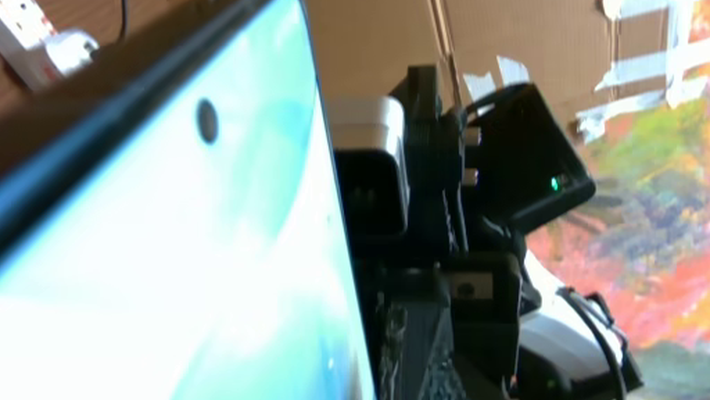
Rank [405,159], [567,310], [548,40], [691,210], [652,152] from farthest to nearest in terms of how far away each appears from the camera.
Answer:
1. [691,210]
2. [652,152]
3. [548,40]
4. [567,310]
5. [405,159]

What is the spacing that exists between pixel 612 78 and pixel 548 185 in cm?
82.7

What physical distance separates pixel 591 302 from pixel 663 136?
752 mm

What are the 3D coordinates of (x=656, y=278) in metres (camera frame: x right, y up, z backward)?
(0.862, -0.224, -1.249)

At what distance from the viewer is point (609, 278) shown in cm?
124.2

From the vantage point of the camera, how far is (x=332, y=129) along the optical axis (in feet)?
0.41

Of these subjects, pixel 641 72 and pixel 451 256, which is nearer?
pixel 451 256

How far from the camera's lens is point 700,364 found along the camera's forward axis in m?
1.50

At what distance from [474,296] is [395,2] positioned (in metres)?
0.72

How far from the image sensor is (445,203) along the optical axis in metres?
0.15

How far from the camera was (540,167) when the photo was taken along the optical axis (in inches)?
8.24

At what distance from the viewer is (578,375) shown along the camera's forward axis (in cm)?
39.8

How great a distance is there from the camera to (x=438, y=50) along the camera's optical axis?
837 mm

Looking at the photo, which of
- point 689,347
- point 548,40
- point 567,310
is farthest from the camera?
point 689,347

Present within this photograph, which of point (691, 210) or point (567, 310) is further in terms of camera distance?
point (691, 210)

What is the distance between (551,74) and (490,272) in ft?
2.73

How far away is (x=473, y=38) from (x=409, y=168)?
775mm

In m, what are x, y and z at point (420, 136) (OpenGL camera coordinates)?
(0.020, 0.019, -0.134)

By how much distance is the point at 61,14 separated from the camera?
50.3cm

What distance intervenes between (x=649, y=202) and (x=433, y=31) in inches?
27.96

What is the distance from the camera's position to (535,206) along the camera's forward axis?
0.22 metres

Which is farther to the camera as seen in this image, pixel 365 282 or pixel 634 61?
pixel 634 61

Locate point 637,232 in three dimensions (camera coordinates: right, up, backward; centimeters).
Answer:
(73.2, -8.4, -113.9)
